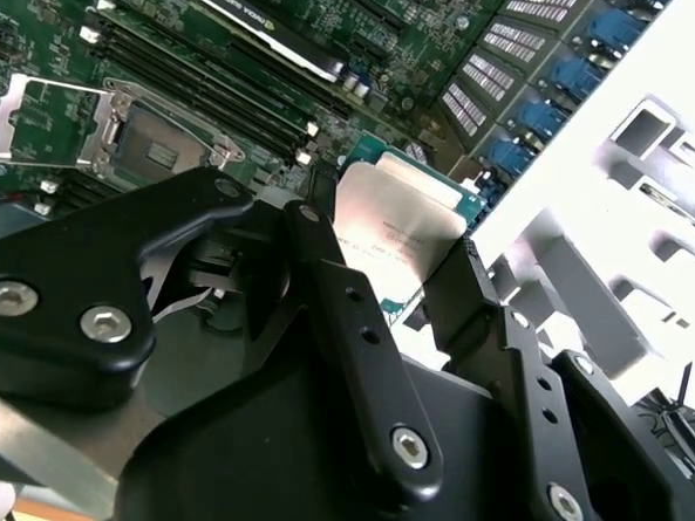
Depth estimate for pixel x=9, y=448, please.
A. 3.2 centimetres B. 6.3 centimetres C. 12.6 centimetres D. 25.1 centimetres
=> B
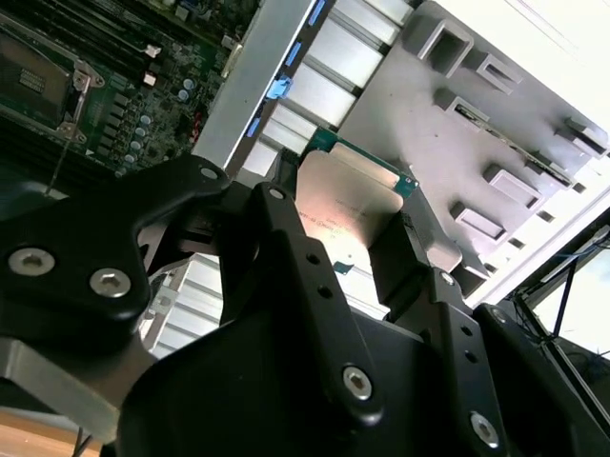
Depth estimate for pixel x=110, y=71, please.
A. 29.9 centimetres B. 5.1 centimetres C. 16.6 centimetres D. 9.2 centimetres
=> A
